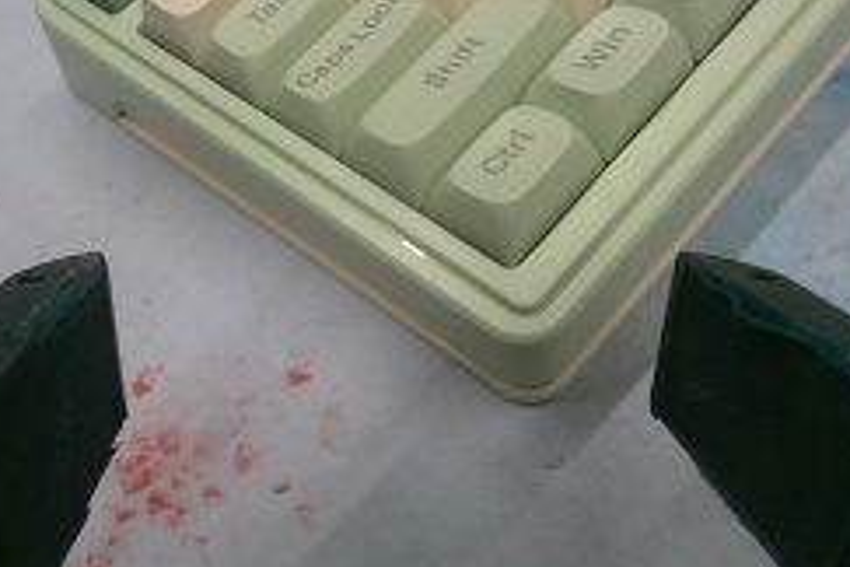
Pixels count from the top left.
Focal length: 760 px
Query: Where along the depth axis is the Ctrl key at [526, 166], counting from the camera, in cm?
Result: Maybe 11.1 centimeters.
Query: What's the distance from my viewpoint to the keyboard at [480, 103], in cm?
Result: Roughly 11.9 centimeters from the viewpoint.
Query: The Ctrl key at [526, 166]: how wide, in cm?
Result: About 2.2 centimeters, judging by the image.
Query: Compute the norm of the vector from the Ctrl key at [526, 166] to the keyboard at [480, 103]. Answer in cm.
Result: Around 1.6 centimeters, point to point.
